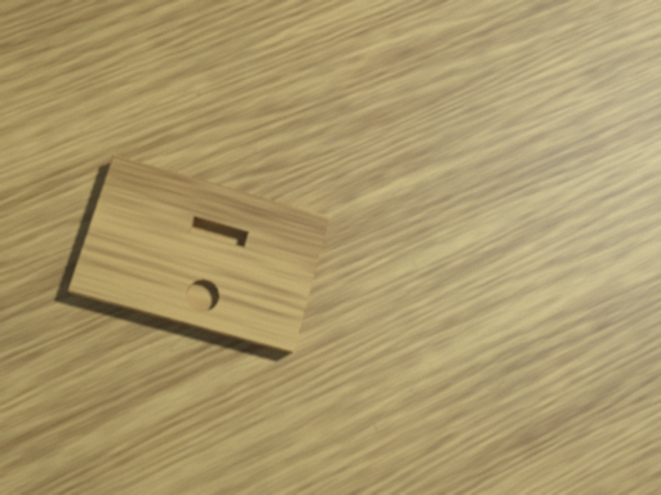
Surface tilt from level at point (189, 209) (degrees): 1
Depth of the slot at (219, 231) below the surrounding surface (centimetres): 0.9
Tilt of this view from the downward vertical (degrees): 13
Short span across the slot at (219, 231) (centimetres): 0.9
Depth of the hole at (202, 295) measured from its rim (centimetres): 0.6
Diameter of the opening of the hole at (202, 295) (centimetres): 1.8
